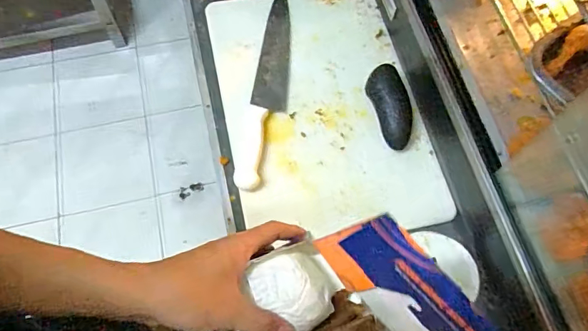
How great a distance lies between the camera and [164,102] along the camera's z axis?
65.05 inches

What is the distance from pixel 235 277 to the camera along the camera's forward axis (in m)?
0.381

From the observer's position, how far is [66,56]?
167.4 cm

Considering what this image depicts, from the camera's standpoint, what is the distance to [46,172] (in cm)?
162.1

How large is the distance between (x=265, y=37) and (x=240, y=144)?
214mm

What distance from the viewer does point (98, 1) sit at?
5.196 ft

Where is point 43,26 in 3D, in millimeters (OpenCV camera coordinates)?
(-876, -487, 1614)

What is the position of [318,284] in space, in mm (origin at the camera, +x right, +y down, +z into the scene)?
(21, 102, 402)

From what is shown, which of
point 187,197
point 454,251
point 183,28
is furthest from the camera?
point 183,28

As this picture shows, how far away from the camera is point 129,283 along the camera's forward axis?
358mm

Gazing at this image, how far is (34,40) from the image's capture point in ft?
5.354

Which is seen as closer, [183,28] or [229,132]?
[229,132]

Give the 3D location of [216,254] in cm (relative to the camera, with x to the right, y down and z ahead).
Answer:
(-6.4, 7.3, 38.5)

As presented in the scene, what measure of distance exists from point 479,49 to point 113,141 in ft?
4.365

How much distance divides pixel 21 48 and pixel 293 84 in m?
1.362

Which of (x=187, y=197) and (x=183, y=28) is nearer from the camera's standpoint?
(x=187, y=197)

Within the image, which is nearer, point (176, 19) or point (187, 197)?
point (187, 197)

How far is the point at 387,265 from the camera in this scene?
12.67 inches

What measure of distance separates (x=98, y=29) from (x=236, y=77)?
1.142 metres

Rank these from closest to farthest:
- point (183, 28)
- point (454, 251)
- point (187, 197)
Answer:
point (454, 251)
point (187, 197)
point (183, 28)

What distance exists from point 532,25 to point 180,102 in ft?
4.081

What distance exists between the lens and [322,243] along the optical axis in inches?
15.15

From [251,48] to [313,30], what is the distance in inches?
4.47
